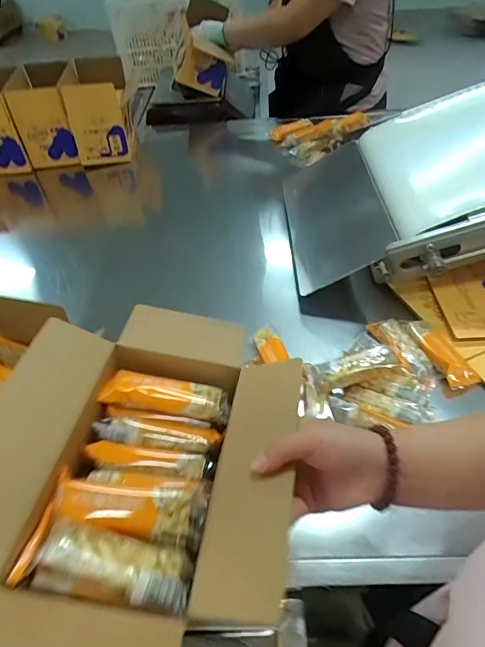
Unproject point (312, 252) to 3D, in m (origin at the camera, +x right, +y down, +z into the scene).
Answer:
(0.199, -0.202, 1.224)

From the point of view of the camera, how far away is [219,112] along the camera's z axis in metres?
1.306

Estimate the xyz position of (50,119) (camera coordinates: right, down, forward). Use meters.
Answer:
(-0.472, -0.501, 1.063)

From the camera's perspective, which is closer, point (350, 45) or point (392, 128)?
point (392, 128)

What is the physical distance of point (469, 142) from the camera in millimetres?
842

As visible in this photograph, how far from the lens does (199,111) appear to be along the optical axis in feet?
4.311

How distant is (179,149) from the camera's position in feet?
4.930

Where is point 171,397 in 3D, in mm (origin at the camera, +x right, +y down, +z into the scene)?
(-71, 73, 429)

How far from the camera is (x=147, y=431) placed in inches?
16.79

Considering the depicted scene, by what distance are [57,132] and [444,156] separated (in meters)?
0.915

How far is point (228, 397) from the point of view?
45.7 centimetres

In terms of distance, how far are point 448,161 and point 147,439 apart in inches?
33.24

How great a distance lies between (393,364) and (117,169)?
918 millimetres

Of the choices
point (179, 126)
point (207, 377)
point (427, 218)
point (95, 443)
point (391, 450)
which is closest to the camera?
point (391, 450)

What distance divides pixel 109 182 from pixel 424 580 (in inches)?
44.40

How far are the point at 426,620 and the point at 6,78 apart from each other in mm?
1432

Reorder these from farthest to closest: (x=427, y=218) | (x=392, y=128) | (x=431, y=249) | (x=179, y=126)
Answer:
(x=179, y=126) > (x=427, y=218) > (x=392, y=128) > (x=431, y=249)

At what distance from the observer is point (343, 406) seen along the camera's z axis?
1.872 feet

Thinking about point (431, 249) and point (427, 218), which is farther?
point (427, 218)

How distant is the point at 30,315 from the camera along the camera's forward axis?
0.526 m

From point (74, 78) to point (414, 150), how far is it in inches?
36.17

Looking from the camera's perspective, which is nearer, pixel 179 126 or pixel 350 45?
pixel 350 45

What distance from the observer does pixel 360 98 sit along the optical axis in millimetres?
1285
